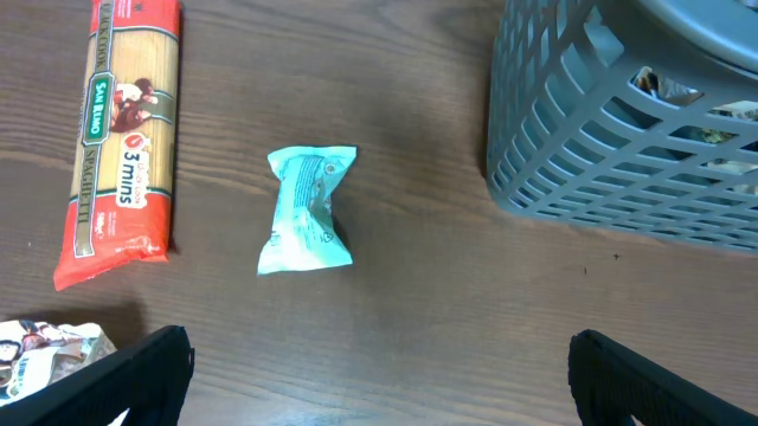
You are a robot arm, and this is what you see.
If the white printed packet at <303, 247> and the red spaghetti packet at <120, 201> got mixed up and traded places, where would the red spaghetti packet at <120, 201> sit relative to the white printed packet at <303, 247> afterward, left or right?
Right
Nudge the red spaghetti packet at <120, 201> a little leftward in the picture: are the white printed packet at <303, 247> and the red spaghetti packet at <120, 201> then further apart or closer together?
Further apart
